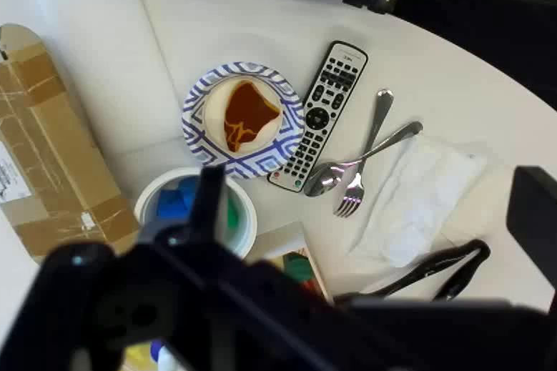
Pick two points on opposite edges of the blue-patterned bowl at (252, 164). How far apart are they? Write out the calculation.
Actual size ≈ 15.0 cm
Edge pixels: (186, 96), (299, 141)
Size in the image = √((299 − 186)² + (141 − 96)²) = 122 px
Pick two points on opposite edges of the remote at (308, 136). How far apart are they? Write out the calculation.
Actual size ≈ 20.9 cm
Edge pixels: (284, 188), (352, 45)
Size in the image = √((352 − 284)² + (188 − 45)²) = 158 px
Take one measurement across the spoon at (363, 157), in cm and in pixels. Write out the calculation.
Actual size ≈ 17.6 cm
Edge pixels: (303, 188), (421, 129)
Size in the image = √((421 − 303)² + (188 − 129)²) = 132 px
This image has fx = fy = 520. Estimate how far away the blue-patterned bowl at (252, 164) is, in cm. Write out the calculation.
Depth = focal length × actual size ÷ size in the image = 520 × 15.0 ÷ 122 = 63.9 cm
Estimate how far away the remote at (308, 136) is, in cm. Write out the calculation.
Depth = focal length × actual size ÷ size in the image = 520 × 20.9 ÷ 158 = 68.8 cm
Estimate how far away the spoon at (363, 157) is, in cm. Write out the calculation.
Depth = focal length × actual size ÷ size in the image = 520 × 17.6 ÷ 132 = 69.3 cm
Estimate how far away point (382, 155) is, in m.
0.71
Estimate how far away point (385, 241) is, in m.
0.77
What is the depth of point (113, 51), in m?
0.64
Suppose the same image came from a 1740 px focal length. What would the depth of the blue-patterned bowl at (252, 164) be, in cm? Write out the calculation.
Depth = focal length × actual size ÷ size in the image = 1740 × 15.0 ÷ 122 = 213.9 cm
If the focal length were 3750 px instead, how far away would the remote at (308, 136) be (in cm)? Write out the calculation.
Depth = focal length × actual size ÷ size in the image = 3750 × 20.9 ÷ 158 = 496.0 cm
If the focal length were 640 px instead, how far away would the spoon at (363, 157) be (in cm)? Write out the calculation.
Depth = focal length × actual size ÷ size in the image = 640 × 17.6 ÷ 132 = 85.3 cm
